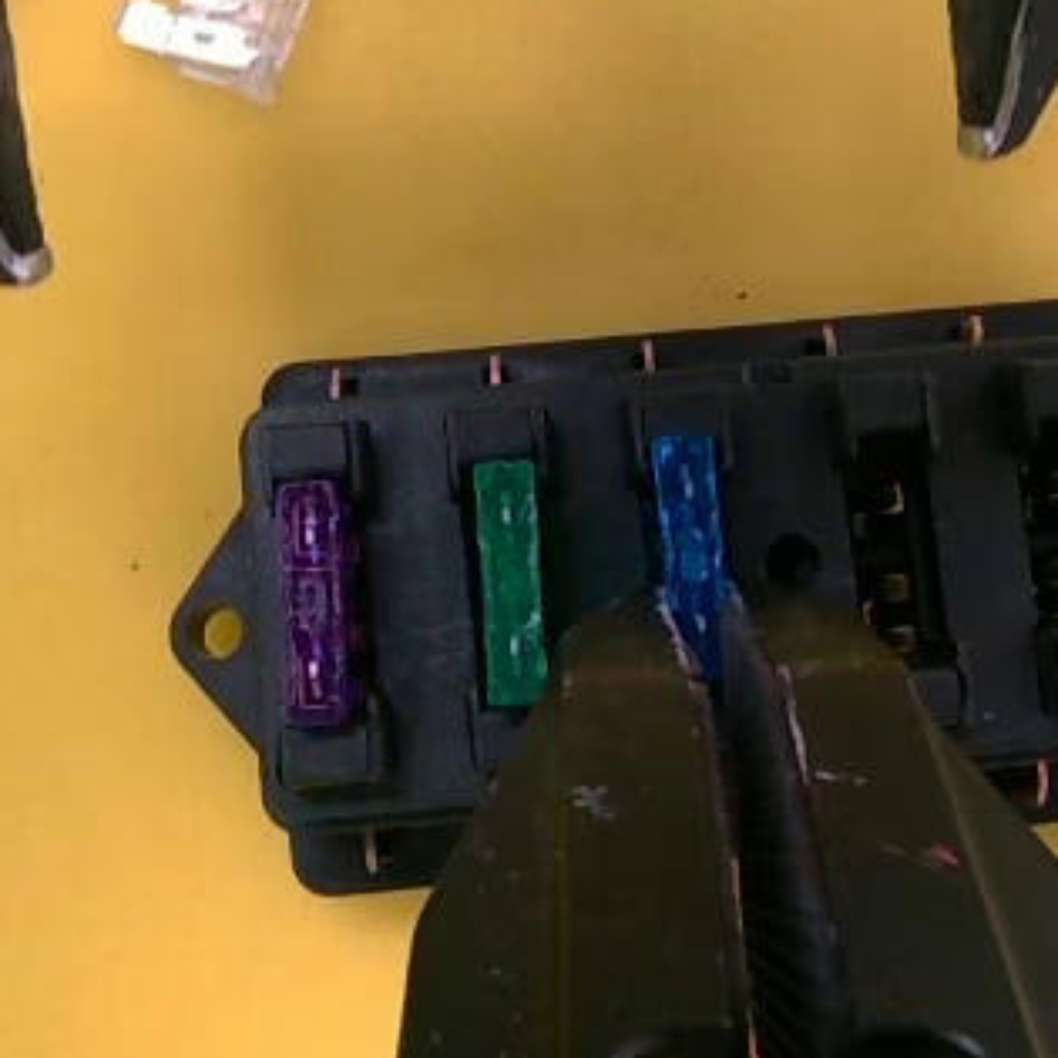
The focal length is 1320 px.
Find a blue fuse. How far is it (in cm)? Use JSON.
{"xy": [690, 498], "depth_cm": 11.2}
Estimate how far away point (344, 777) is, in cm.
11.0
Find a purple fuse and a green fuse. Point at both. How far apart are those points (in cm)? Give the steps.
Purple fuse: pixel (324, 700), depth ≈ 10.9 cm
Green fuse: pixel (508, 549), depth ≈ 11.3 cm
Gap in the image plane ≈ 2.0 cm
Depth gap = 11.3 - 10.9 = 0.4 cm
Distance = sqrt(gap in the image plane^2 + depth gap^2) = sqrt(2.0^2 + 0.4^2) = 2.0 cm
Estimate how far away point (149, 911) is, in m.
0.124
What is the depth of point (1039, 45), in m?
0.093
